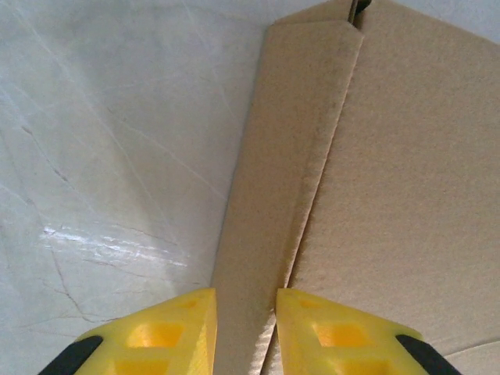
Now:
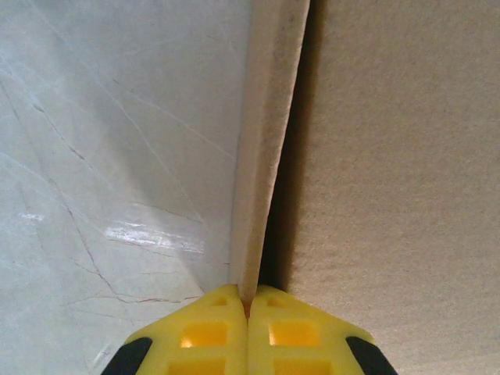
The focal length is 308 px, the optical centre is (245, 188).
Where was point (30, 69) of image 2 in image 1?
[22, 92]
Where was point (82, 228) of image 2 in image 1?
[56, 248]
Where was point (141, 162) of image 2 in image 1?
[125, 186]
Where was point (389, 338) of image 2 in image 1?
hidden
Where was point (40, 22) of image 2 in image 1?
[40, 49]
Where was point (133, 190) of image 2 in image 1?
[113, 212]
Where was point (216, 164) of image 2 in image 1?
[195, 191]
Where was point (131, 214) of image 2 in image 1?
[108, 235]
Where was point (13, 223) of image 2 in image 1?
out of view
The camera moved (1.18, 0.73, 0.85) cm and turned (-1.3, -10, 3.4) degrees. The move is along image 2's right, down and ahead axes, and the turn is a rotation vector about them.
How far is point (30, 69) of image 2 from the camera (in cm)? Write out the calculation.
Match in image 1: (22, 92)
Lens distortion: small
Corrected for the turn = (22, 92) rotated by (1.3, 10, -3.4) degrees = (90, 105)
Parallax in x = 90 - 30 = 60 px
Pixels from centre = 90 - 245 = -155 px
Depth = (focal length * move right - pixels from centre * move ahead) / parallax = (308 * 1.18 - (-155) * 0.85) / 60 = (363.44 - (-131.75)) / 60 = 495.19 / 60 = 8.3 cm
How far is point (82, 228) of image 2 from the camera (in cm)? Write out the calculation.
Match in image 1: (56, 248)
Lens distortion: small
Corrected for the turn = (56, 248) rotated by (1.3, 10, -3.4) degrees = (127, 245)
Parallax in x = 127 - 82 = 45 px
Pixels from centre = 127 - 245 = -118 px
Depth = (focal length * move right - pixels from centre * move ahead) / parallax = (308 * 1.18 - (-118) * 0.85) / 45 = (363.44 - (-100.3)) / 45 = 463.74 / 45 = 10.3 cm
